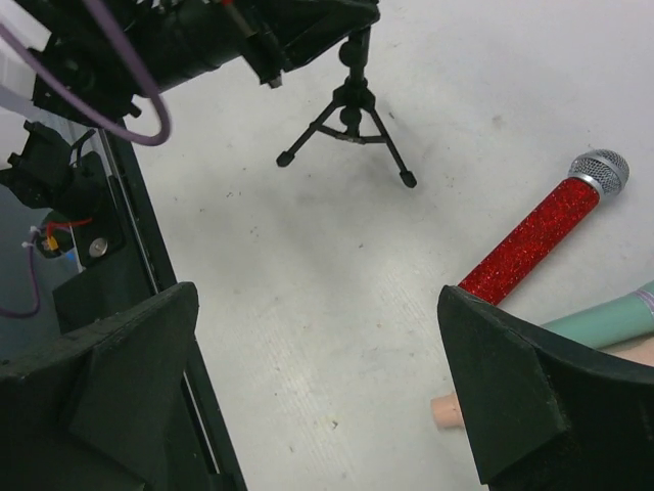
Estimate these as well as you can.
(1) Where along the depth axis is the surface at (232, 206), counting from the camera (millimetres)? No need to be exact. Just the number.
Solution: 532
(2) At what distance from the camera does the black rail @ (157, 236) appear (millimetres)? No need to be exact. Just the number.
Solution: 548
(3) What depth does the camera see the surface at (393, 120) at (millimetres)? No need to be exact. Just the number.
Solution: 519
(4) The tripod legs @ (353, 112) — depth (millimetres)? No need to be exact. Just the number.
Solution: 427
